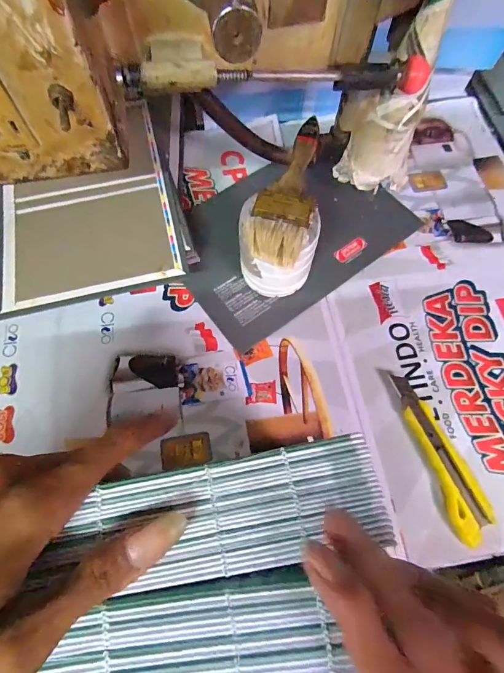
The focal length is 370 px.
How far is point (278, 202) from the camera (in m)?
0.379
